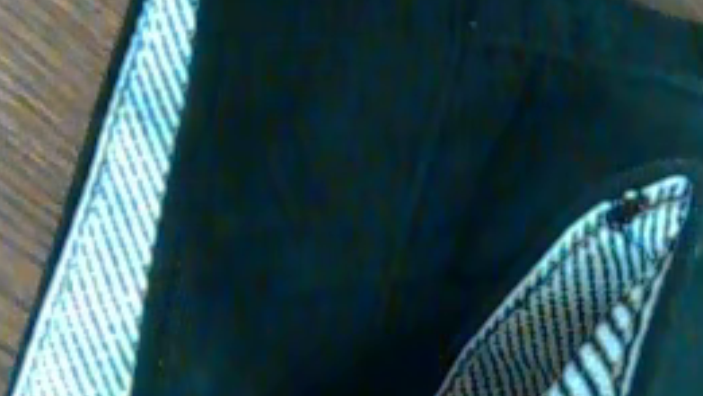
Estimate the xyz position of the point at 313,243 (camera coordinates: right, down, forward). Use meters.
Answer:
(-0.006, 0.008, 0.159)

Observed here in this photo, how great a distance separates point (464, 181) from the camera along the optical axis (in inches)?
6.56

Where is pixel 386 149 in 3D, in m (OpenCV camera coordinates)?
(0.007, -0.009, 0.162)

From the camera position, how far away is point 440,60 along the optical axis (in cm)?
16.4

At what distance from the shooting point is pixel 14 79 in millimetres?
155

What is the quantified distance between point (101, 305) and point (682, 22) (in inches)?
4.86

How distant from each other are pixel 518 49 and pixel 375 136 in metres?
0.03

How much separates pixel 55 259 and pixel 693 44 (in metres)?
0.13

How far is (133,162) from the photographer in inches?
5.78

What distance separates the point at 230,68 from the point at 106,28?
0.074ft

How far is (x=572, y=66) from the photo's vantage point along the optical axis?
17.0cm

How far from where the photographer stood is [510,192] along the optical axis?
16.8cm

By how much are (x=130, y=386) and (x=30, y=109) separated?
0.05 meters

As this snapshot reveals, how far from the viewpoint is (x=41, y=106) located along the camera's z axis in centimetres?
15.6

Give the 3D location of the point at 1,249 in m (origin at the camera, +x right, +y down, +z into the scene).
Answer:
(-0.059, 0.009, 0.156)

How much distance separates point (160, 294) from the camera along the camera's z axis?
0.15 meters

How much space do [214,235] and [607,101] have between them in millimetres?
80

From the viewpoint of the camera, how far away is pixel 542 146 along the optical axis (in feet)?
0.55
